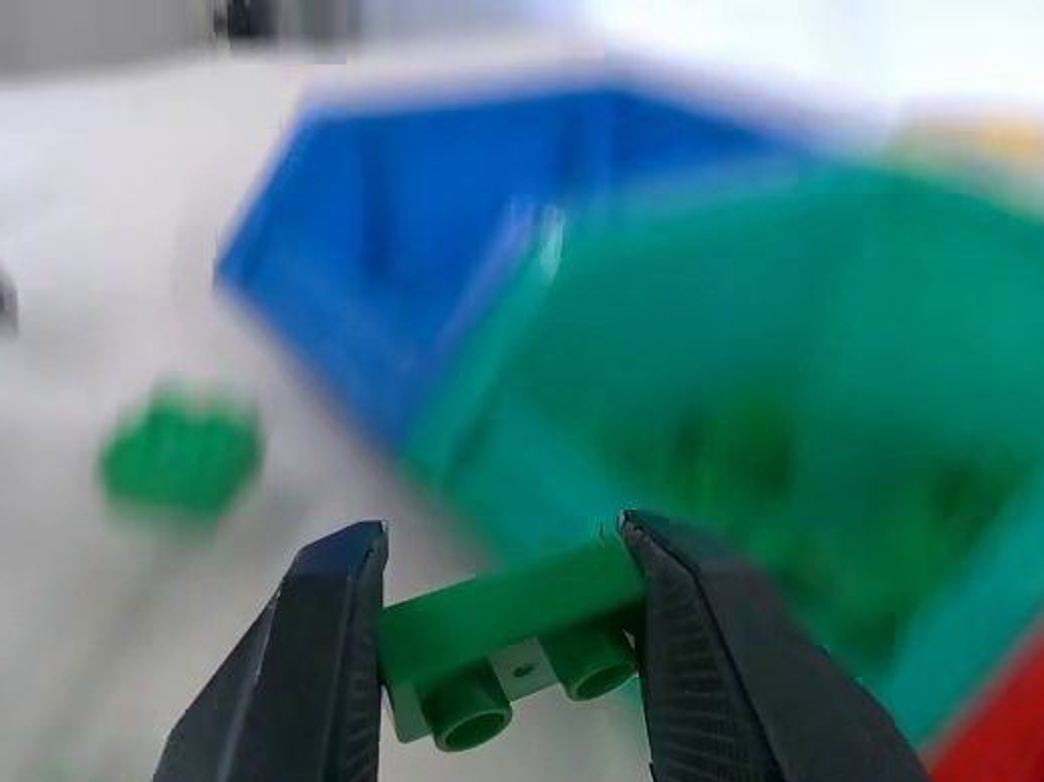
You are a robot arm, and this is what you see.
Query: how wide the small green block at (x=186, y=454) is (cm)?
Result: 3.9 cm
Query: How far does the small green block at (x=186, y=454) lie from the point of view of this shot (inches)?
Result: 8.4 in
